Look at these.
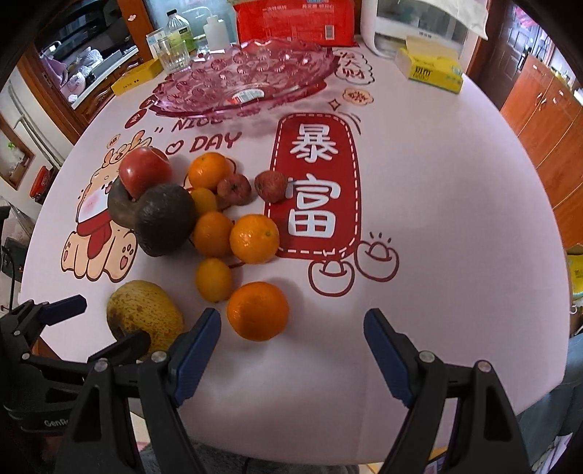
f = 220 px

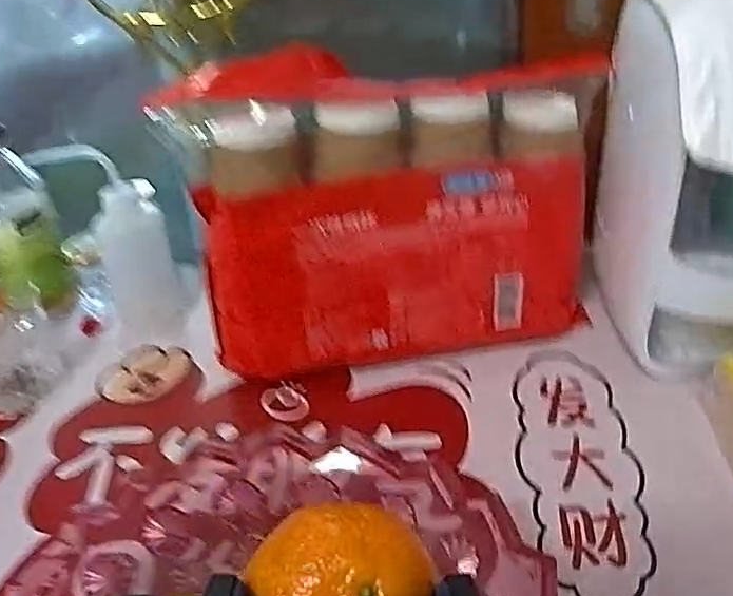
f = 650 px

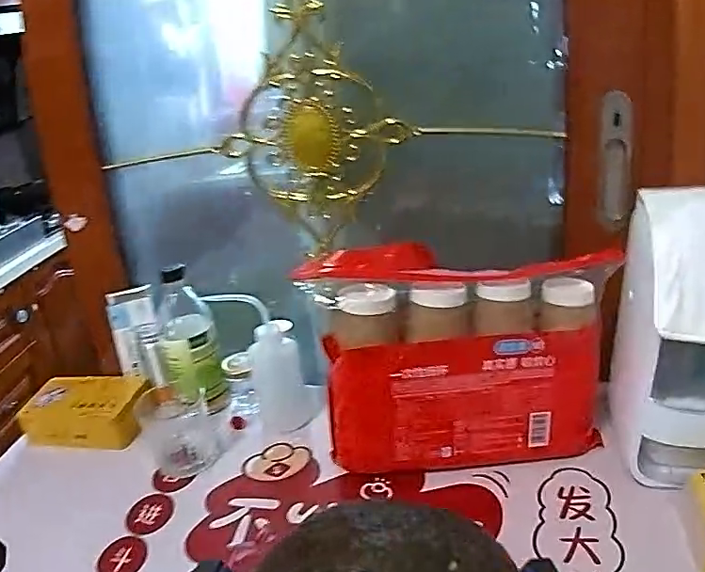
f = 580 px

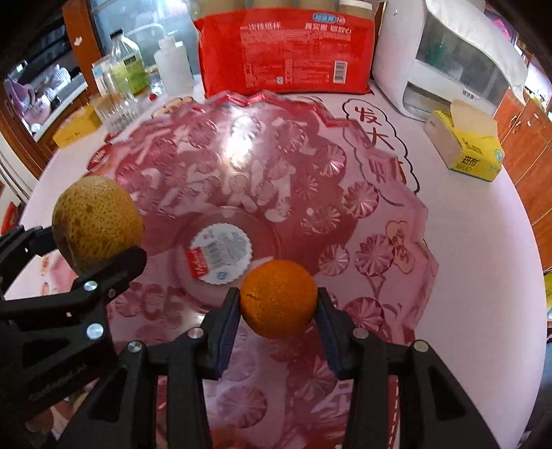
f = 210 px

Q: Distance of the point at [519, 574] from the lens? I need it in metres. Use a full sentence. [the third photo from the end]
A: The point at [519, 574] sits 0.275 meters from the camera.
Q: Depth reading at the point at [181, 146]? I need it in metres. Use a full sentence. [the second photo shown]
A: From the lens, the point at [181, 146] is about 0.408 meters away.
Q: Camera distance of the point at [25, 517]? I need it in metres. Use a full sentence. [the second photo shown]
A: The estimated depth of the point at [25, 517] from the camera is 0.382 meters.
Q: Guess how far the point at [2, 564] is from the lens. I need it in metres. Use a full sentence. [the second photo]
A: The point at [2, 564] sits 0.348 meters from the camera.
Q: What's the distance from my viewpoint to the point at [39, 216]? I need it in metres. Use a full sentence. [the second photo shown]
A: The photo places the point at [39, 216] at a depth of 0.530 meters.
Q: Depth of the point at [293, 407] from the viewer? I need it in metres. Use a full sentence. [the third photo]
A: The distance between the camera and the point at [293, 407] comes out to 0.676 meters.
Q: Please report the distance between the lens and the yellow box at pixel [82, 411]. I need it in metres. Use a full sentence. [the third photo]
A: The distance between the camera and the yellow box at pixel [82, 411] comes out to 0.683 meters.
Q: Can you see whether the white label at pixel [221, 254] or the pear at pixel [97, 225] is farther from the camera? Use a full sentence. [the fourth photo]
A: Between the white label at pixel [221, 254] and the pear at pixel [97, 225], the greater distance from the camera belongs to the white label.
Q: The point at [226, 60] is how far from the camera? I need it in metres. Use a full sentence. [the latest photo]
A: In camera coordinates, the point at [226, 60] has a depth of 0.213 meters.
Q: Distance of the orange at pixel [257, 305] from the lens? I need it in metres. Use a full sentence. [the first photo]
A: The photo places the orange at pixel [257, 305] at a depth of 0.147 meters.
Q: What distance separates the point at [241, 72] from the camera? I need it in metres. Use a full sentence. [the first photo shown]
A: Judging by eye, the point at [241, 72] is 0.303 meters from the camera.
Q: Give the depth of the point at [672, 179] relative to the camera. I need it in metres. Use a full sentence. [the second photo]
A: The point at [672, 179] lies at roughly 0.380 meters from the camera.
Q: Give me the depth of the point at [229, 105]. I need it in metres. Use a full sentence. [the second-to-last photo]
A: The range from the camera to the point at [229, 105] is 0.694 meters.
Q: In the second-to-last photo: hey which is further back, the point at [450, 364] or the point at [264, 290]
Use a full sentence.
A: Between the point at [450, 364] and the point at [264, 290], the greater distance from the camera belongs to the point at [264, 290].
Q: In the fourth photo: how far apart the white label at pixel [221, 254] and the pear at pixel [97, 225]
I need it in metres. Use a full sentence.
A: The pear at pixel [97, 225] lies at a distance from the white label at pixel [221, 254] of about 0.103 meters.
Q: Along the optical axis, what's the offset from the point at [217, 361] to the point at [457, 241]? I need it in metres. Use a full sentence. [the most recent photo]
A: The depth of the point at [457, 241] minus the depth of the point at [217, 361] comes out to 0.110 meters.
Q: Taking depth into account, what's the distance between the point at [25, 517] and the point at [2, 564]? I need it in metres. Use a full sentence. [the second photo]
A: The distance of the point at [25, 517] from the point at [2, 564] is about 0.041 meters.
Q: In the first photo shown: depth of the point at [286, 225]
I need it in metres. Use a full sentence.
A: Along the camera's viewing axis, the point at [286, 225] is 0.206 meters out.
